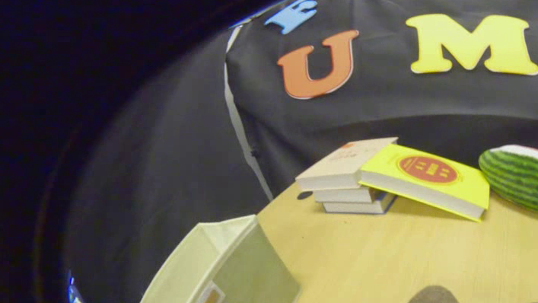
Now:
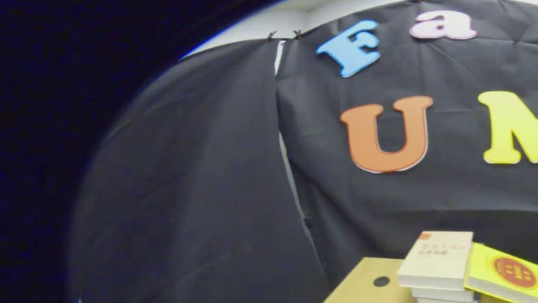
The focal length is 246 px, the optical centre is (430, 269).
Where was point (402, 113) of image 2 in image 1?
[330, 47]
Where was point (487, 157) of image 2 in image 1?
[414, 68]
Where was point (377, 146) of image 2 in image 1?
[307, 77]
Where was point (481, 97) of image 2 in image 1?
[409, 21]
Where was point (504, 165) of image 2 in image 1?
[434, 74]
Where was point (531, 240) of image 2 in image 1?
[468, 144]
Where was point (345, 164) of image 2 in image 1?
[281, 97]
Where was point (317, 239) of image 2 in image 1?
[265, 170]
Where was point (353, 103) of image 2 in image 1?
[289, 49]
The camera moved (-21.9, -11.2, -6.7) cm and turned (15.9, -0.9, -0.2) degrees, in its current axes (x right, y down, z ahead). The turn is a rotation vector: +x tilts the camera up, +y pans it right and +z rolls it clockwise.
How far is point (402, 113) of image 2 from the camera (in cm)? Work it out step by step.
Match in image 1: (330, 47)
Lens distortion: too large to triangulate
Depth by eye ≈ 65.1 cm
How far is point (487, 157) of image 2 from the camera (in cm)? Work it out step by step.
Match in image 1: (414, 68)
Lens distortion: too large to triangulate
Depth by eye ≈ 68.9 cm
